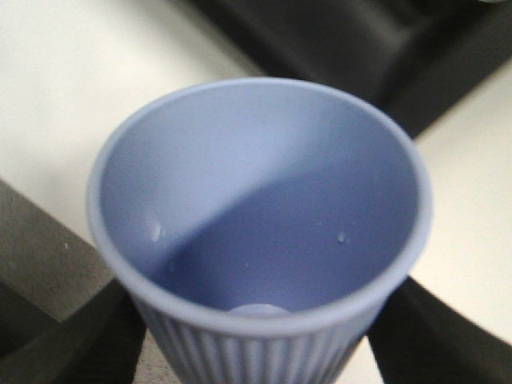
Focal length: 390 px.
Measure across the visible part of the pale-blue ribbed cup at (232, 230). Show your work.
Actual span ≈ 7.3 cm
Endpoints: (91, 230), (427, 230)
Span in the image = 427 - 91 = 336 px
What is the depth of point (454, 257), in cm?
38.4
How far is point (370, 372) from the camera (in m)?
0.068
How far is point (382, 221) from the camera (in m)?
0.114
